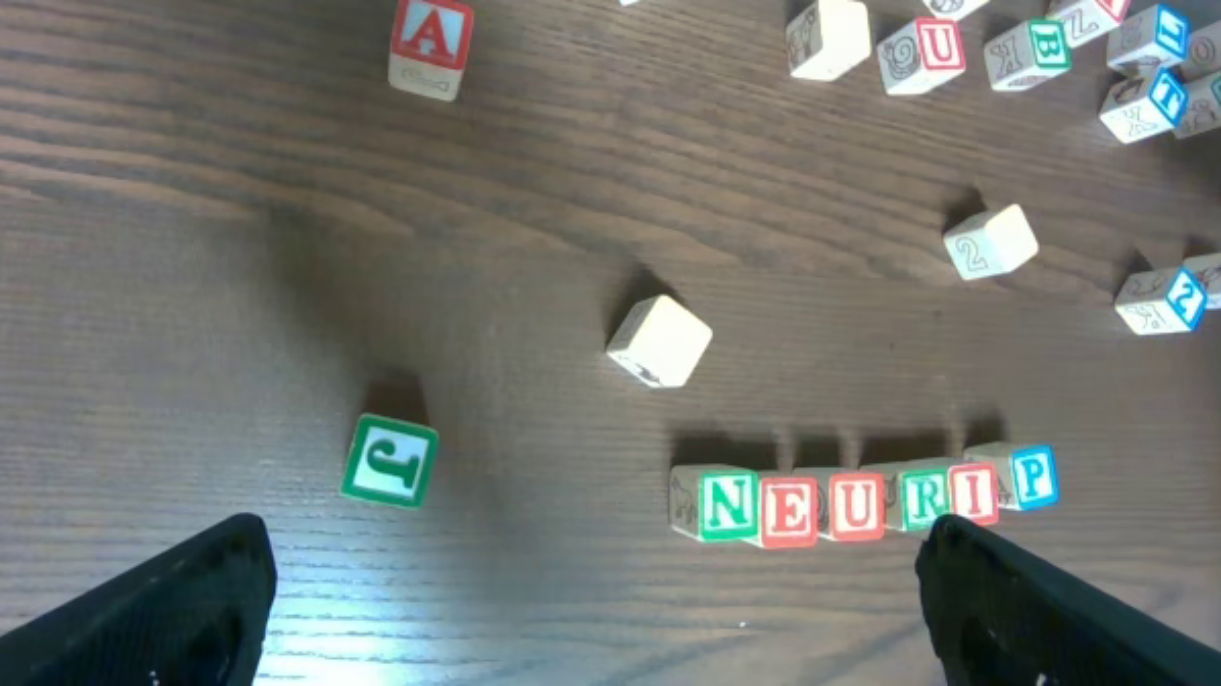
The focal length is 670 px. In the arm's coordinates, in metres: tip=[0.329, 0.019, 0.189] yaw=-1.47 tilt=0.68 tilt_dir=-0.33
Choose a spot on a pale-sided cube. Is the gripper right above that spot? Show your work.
Pale-sided cube: at (827, 33)
Where the gripper would land: (435, 463)
Error right in the image ≈ 0.180 m
Error up in the image ≈ 0.213 m
Image right, in the arm's axes = (cos(yaw), sin(yaw)) = (cos(-1.47), sin(-1.47)) = (0.101, -0.995)
Image up, in the arm's axes = (-sin(yaw), cos(yaw)) = (0.995, 0.101)
Move = error right * image right + error up * image up = 0.180 * (0.101, -0.995) + 0.213 * (0.995, 0.101) = (0.230, -0.158) m
Goal = tip + move = (0.329, 0.019) + (0.230, -0.158) = (0.559, -0.139) m
Distance to move = sqrt(0.230^2 + (-0.158)^2) = 0.279 m
Lined up (within 0.02 m)? 0.279 >= 0.02, so no
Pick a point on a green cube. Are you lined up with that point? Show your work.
Green cube: at (393, 450)
Where the gripper would land: (435, 463)
Error right in the image ≈ -0.019 m
Error up in the image ≈ 0.007 m
Image right, in the arm's axes = (cos(yaw), sin(yaw)) = (cos(-1.47), sin(-1.47)) = (0.101, -0.995)
Image up, in the arm's axes = (-sin(yaw), cos(yaw)) = (0.995, 0.101)
Move = error right * image right + error up * image up = -0.019 * (0.101, -0.995) + 0.007 * (0.995, 0.101) = (0.005, 0.020) m
Goal = tip + move = (0.329, 0.019) + (0.005, 0.020) = (0.334, 0.039) m
Distance to move = sqrt(0.005^2 + 0.020^2) = 0.021 m
Lined up (within 0.02 m)? 0.021 >= 0.02, so no
